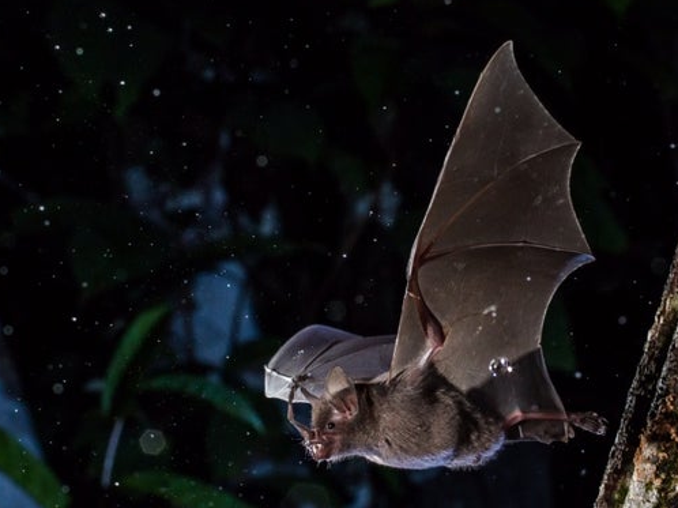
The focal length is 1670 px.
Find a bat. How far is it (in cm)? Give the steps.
Position in the image: (458, 307)
Edge pixels: (380, 462), (552, 119)
Apparent span = sqrt((552 - 380)^2 + (462 - 119)^2) = 384 px
True span: about 14.2 cm
Depth = focal length * true span / apparent span = 1670 * 14.2 / 384 = 61.8 cm
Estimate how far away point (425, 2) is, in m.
1.048
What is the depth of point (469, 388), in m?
0.602
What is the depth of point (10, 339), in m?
1.157
